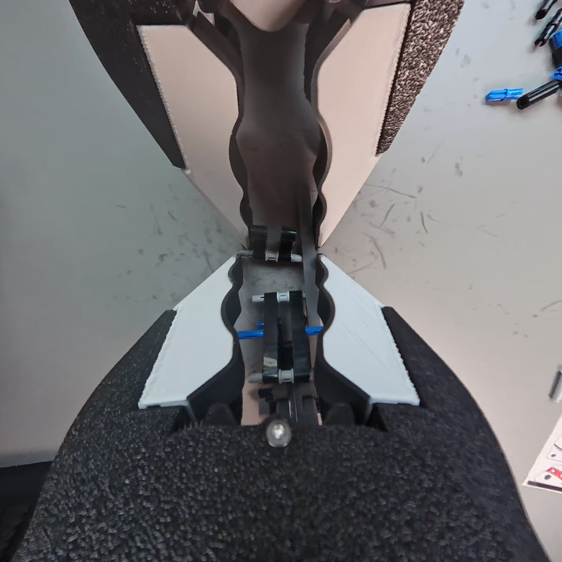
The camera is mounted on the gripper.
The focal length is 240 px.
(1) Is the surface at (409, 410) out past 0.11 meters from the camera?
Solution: No.
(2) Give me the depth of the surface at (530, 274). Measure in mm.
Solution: I'd estimate 159 millimeters.
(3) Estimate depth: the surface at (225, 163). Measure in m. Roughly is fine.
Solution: It's roughly 0.09 meters from the lens.
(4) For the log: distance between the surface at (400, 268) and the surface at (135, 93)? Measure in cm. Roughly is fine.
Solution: 16 centimeters
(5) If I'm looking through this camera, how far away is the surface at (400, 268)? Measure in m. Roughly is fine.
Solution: It's 0.16 meters away.
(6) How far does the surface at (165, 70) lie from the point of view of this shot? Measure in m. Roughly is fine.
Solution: Its depth is about 0.07 meters.
